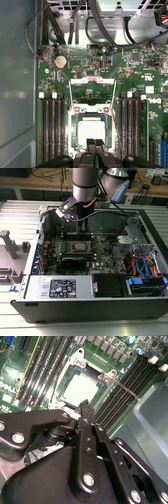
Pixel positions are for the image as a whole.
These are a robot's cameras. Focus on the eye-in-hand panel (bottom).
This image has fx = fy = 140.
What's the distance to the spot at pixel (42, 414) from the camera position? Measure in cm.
Estimated at 9.7 cm.

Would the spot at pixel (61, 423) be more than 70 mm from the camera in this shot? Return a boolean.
True

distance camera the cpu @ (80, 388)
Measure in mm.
204 mm or so.

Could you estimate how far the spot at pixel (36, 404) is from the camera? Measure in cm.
Its depth is about 21.5 cm.

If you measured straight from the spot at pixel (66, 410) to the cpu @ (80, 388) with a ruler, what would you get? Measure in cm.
Close to 4.3 cm.

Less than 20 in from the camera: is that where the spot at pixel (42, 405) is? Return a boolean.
True

